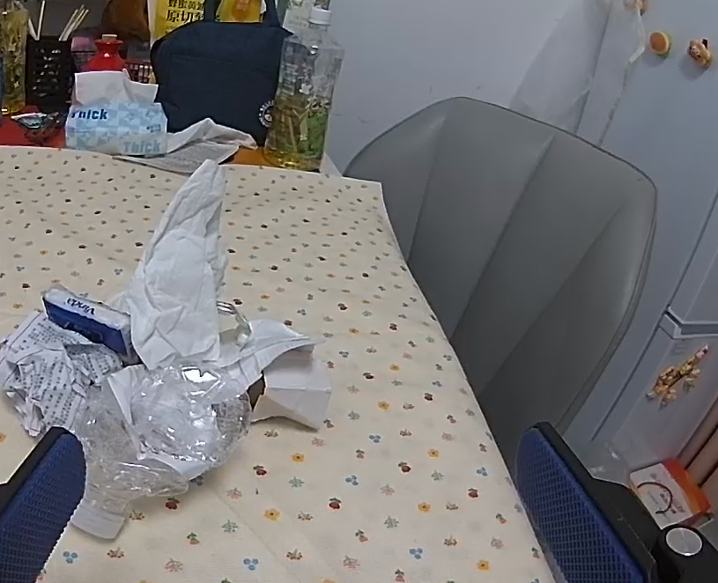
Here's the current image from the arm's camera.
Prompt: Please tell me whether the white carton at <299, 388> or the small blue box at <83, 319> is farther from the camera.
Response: The white carton.

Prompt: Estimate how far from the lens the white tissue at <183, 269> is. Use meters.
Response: The white tissue at <183, 269> sits about 0.289 meters away.

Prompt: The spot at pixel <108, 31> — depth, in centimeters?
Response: It's about 86.4 centimeters away.

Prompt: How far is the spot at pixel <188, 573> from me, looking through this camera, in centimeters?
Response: About 22.3 centimeters from the camera.

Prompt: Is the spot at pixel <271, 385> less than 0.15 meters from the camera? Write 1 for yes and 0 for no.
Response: 0

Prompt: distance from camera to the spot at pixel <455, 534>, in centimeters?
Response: Looks like 28.4 centimeters.

